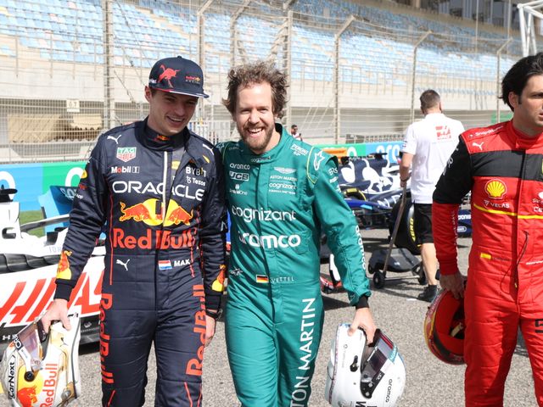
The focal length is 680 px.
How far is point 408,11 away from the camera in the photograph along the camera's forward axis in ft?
118

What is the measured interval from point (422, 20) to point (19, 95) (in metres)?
28.9

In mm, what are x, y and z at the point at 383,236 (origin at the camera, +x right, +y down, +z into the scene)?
(1720, 500, 10387)

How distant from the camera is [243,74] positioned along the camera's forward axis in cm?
279

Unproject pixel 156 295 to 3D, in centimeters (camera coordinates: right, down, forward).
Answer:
(-46, 37, 270)

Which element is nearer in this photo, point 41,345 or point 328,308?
point 41,345

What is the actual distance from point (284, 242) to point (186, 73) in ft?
2.61

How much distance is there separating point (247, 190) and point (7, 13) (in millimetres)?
10017

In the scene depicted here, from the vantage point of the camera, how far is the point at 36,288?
4.59 m

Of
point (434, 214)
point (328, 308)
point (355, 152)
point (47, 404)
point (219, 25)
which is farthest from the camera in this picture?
point (355, 152)

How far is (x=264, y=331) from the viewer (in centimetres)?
279

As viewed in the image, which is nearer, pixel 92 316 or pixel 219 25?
pixel 92 316

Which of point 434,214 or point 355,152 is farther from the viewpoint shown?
point 355,152

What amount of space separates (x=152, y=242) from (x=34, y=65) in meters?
10.8

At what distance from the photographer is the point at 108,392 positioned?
2704mm

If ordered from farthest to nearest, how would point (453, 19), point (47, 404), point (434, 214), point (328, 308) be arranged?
1. point (453, 19)
2. point (328, 308)
3. point (434, 214)
4. point (47, 404)

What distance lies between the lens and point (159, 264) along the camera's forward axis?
8.90 ft

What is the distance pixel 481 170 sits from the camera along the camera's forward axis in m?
2.96

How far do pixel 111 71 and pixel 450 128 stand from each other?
17.6ft

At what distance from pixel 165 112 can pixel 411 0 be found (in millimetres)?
39670

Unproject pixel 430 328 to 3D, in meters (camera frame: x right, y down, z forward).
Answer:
(0.77, 0.61, 3.30)

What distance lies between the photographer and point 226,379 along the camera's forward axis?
4481 millimetres

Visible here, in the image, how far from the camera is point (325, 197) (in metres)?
2.82
